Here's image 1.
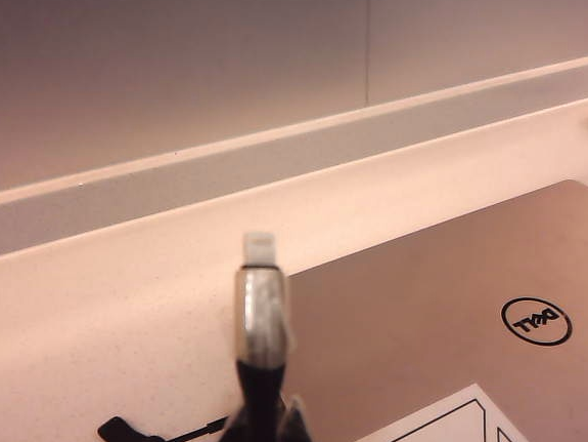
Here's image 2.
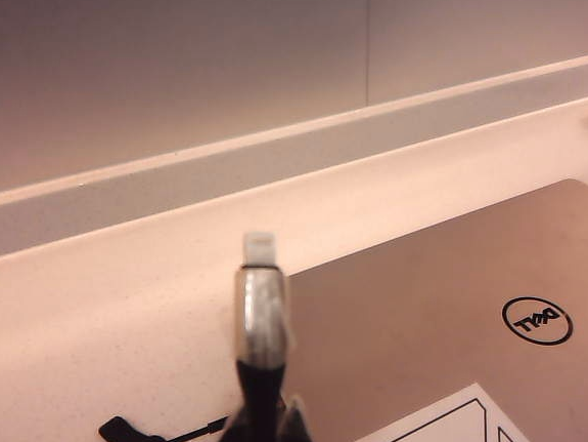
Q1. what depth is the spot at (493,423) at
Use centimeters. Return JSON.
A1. {"answer_cm": 23.0}

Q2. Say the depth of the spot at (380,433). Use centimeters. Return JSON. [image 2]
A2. {"answer_cm": 23.2}

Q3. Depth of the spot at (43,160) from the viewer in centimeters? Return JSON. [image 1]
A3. {"answer_cm": 40.5}

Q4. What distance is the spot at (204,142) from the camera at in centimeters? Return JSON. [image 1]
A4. {"answer_cm": 45.2}

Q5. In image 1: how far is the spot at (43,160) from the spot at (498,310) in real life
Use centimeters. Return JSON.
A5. {"answer_cm": 37.6}

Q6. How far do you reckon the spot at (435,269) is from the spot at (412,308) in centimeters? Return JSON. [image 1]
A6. {"answer_cm": 4.5}

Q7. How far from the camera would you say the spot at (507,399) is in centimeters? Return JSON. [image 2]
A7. {"answer_cm": 24.1}

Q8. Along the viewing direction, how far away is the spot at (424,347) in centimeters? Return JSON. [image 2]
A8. {"answer_cm": 27.4}

